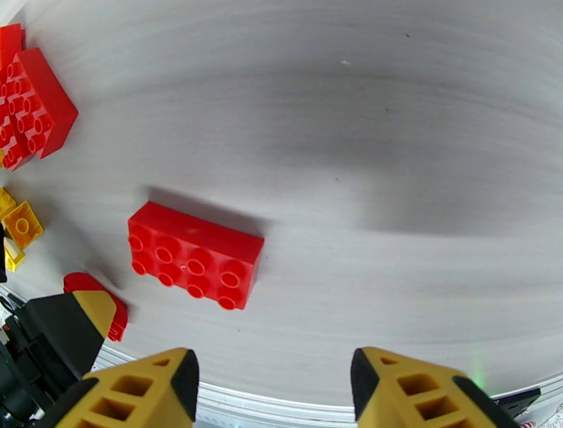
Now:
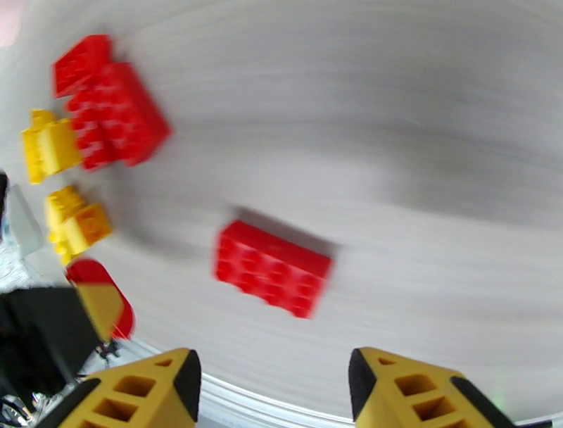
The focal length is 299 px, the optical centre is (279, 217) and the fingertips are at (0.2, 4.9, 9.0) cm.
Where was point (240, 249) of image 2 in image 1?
[154, 236]
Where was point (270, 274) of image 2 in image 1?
[191, 262]
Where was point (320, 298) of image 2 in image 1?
[253, 286]
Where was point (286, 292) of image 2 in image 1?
[212, 282]
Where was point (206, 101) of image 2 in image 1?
[107, 73]
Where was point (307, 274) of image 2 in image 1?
[234, 260]
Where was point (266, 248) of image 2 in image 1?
[183, 232]
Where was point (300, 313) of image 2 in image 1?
[232, 304]
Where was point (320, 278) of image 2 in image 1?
[250, 264]
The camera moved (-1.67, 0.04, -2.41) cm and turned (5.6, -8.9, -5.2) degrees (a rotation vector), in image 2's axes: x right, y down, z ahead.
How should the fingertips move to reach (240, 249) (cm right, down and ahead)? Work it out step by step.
In image 1: (154, 236)
Lens distortion: too large to triangulate
Depth: about 15.5 cm
Right of the camera = (x - centre x) * depth / focal length = (240 - 279) * 15.5 / 299 = -2.0 cm
Down from the camera = (y - centre y) * depth / focal length = (249 - 217) * 15.5 / 299 = 1.7 cm
Offset = (right, down, depth) - fingertips = (-2.0, 1.7, 15.5) - (0.2, 4.9, 9.0) = (-2.2, -3.2, 6.5) cm
Would the fingertips close on that exact spot? no
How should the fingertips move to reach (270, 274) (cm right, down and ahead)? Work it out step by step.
In image 1: (191, 262)
Lens distortion: small, but the shift is too small to rely on once the turn is undone
Depth: about 15.3 cm
Right of the camera = (x - centre x) * depth / focal length = (270 - 279) * 15.3 / 299 = -0.5 cm
Down from the camera = (y - centre y) * depth / focal length = (274 - 217) * 15.3 / 299 = 2.9 cm
Offset = (right, down, depth) - fingertips = (-0.5, 2.9, 15.3) - (0.2, 4.9, 9.0) = (-0.7, -2.0, 6.3) cm
Would the fingertips close on that exact spot? no
